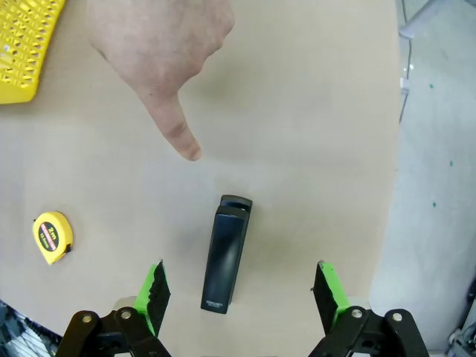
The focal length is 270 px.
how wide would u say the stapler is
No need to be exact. 1 in.
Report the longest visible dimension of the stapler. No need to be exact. 5 in.
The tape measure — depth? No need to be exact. 11 in.
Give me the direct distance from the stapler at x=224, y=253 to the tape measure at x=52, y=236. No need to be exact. 9 in.
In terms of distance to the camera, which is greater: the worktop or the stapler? The worktop.
